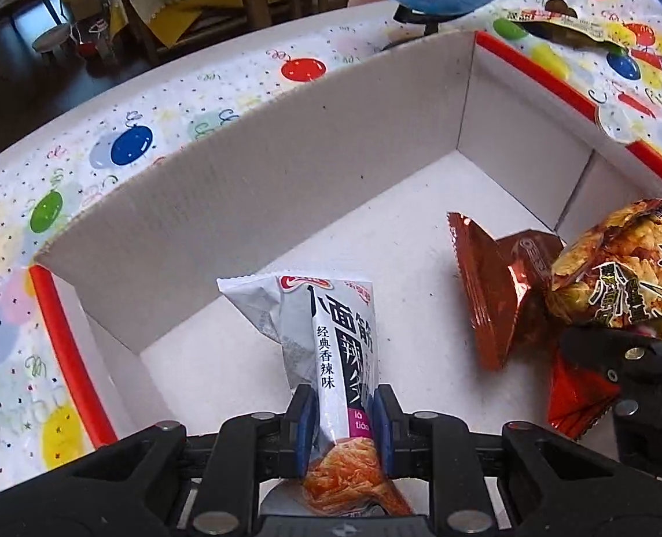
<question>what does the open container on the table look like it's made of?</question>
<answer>It looks like cardboard.</answer>
<question>Find the depth of the point at (264, 325).</question>
<answer>about 6.2 inches</answer>
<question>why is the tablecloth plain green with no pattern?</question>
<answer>It isn't plain green, it's white with colourful balloons printed on it.</answer>
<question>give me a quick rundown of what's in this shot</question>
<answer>A black gripper with blue pads has its fingers on either side of a snack packet with Chinese writing, inside an open box with red edges. More shiny wrapped snacks sit on the right, with part of another black gripper next to them. The box is on a table covered with a balloon-print cloth.</answer>
<question>how far between the white pack seen at (330, 345) and the point at (88, 515)</question>
<answer>about 3.6 inches</answer>
<question>Tell me the distance from the viewpoint to the white pack seen at (330, 345).</question>
<answer>about 5.2 inches</answer>
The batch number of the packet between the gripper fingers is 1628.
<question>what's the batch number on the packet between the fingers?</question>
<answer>1628</answer>
